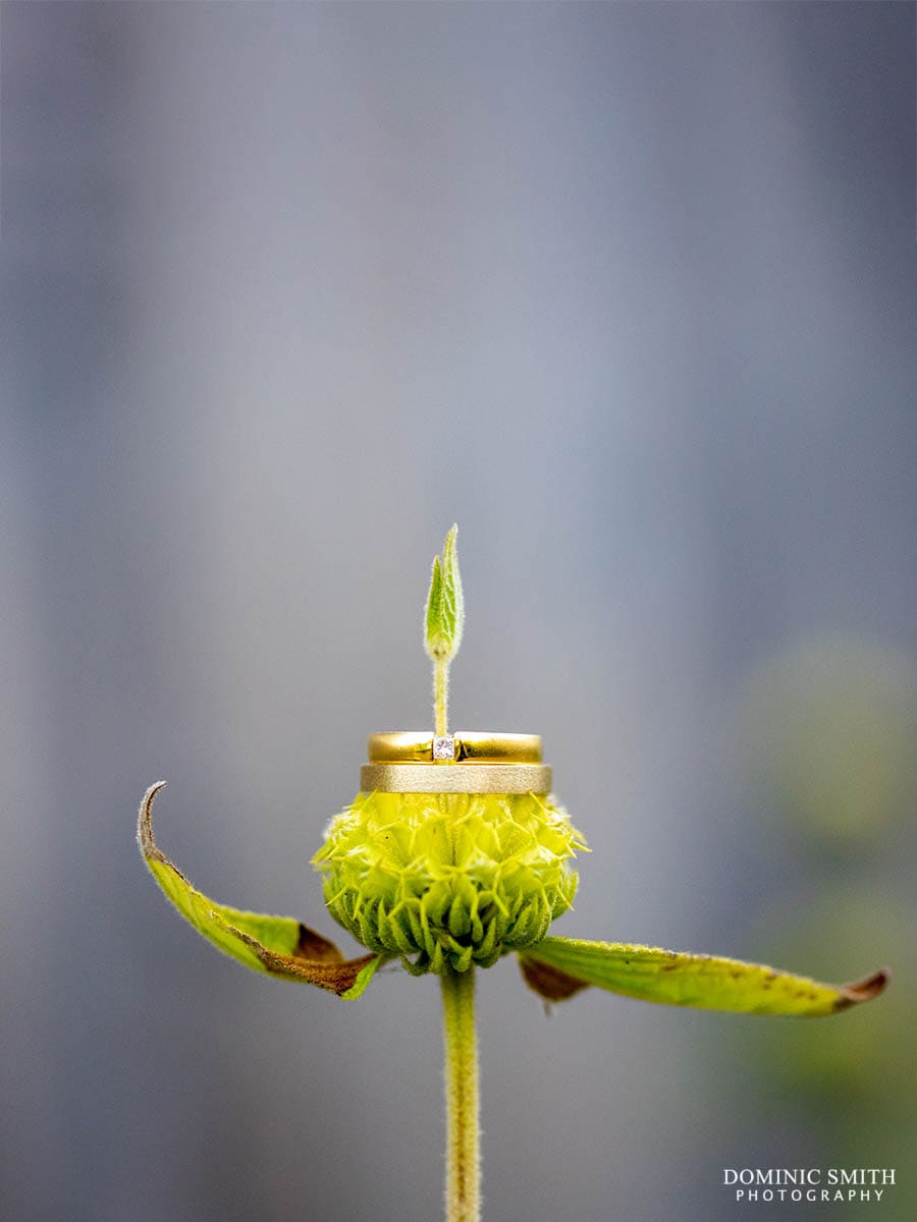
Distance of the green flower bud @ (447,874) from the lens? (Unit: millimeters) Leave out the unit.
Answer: 178
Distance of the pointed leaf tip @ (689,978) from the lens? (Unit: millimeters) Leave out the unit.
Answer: 178
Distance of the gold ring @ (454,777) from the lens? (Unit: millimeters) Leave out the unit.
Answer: 181
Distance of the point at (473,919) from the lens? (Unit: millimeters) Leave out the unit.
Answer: 177
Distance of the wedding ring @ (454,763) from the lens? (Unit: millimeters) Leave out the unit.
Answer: 184
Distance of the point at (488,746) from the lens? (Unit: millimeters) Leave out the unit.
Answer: 187
